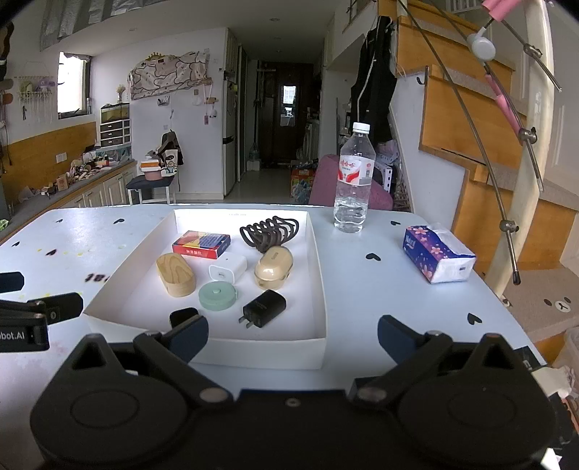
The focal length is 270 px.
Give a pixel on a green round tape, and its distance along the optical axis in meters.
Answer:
[217, 295], 0.334 meters

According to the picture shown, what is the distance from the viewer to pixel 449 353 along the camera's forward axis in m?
0.07

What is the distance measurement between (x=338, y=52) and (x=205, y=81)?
1.45 meters

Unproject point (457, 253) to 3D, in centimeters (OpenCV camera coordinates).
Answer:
(26.2, 0.5, 38.3)

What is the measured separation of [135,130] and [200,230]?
2.85 m

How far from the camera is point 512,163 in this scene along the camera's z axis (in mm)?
666

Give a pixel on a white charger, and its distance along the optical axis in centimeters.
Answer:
(228, 271), 36.7 centimeters

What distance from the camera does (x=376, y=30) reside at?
2.643ft

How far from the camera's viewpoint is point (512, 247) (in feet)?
1.20

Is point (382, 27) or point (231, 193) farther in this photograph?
point (231, 193)

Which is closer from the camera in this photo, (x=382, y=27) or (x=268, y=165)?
(x=382, y=27)

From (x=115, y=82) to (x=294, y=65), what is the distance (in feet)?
9.14

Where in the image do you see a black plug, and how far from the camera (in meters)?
(263,307), 0.307 meters

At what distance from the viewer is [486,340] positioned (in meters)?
0.07

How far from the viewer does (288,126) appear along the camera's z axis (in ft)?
13.74

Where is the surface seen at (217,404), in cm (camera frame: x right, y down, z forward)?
(-1.7, 3.4, 5.0)

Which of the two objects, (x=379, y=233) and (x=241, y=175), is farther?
(x=241, y=175)

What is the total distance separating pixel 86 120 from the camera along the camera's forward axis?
83.28 inches

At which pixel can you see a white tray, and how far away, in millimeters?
[318, 274], 336 millimeters

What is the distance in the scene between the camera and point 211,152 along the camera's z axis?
2.67 metres

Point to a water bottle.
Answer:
(352, 181)

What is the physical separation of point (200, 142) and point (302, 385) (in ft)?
9.47

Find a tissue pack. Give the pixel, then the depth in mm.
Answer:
(436, 258), 379 mm
